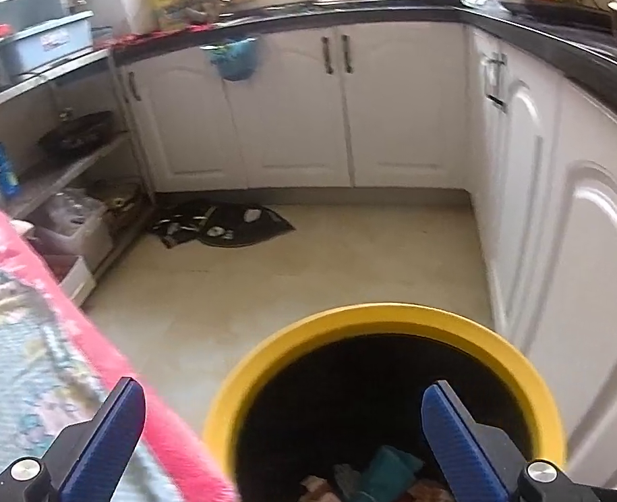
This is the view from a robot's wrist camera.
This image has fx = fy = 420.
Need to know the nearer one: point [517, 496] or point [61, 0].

Point [517, 496].

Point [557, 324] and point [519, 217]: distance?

About 29.1 centimeters.

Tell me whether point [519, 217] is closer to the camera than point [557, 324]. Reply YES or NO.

NO.

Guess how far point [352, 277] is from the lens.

About 122.8 centimeters.

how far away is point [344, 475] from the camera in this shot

About 44.0 centimeters.

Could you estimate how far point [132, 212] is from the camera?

About 151.0 centimeters.

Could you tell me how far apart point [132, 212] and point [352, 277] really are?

About 89.3 centimeters.

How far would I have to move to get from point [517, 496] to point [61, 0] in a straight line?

About 183.1 centimeters.

